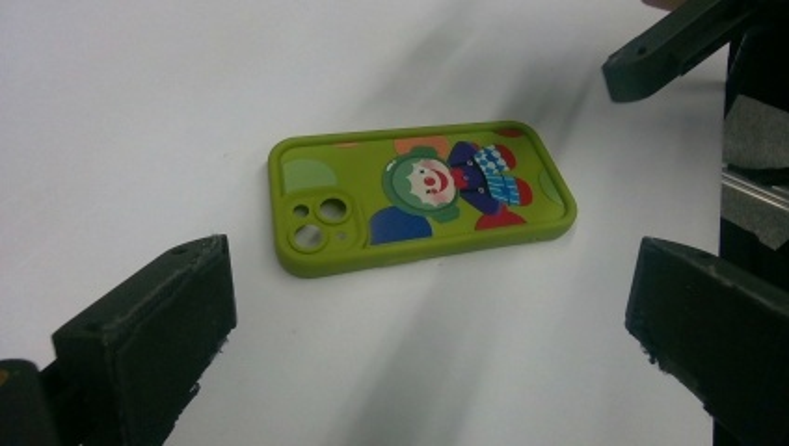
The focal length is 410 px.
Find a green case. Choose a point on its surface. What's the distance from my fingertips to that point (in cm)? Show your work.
Where the fingertips would meet: pixel (429, 250), depth ≈ 11.4 cm
Green case: pixel (389, 197), depth ≈ 19.6 cm
Ahead = object depth − fingertip depth = 19.6 − 11.4 = 8.2 cm
Right of the fingertips ≈ -1.2 cm
Down from the fingertips ≈ -2.0 cm
Straight-line distance = √(ahead² + right² + down²) = √(8.2² + (-1.2)² + (-2.0)²) = 8.5 cm
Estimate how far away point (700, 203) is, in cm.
23.5
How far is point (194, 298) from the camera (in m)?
0.07
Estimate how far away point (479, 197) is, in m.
0.20
